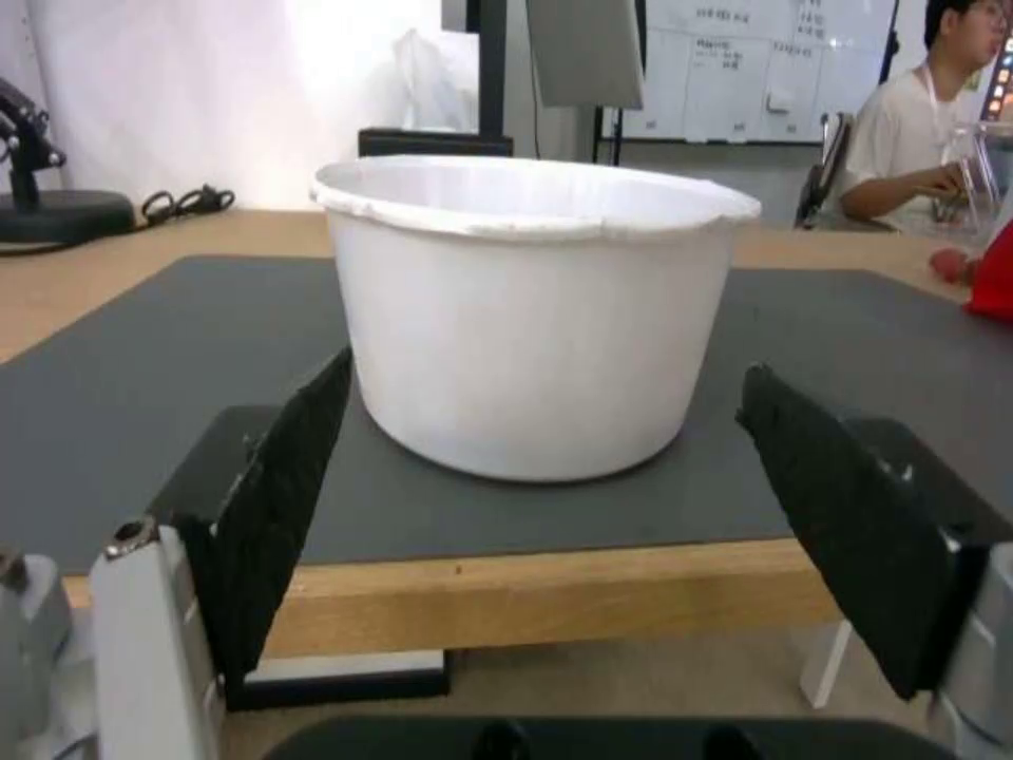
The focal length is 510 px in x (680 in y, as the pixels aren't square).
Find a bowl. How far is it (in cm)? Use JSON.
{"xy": [533, 318], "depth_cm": 21.3}
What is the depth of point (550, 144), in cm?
292.5
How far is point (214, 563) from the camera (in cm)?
7.8
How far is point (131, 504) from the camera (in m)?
0.218
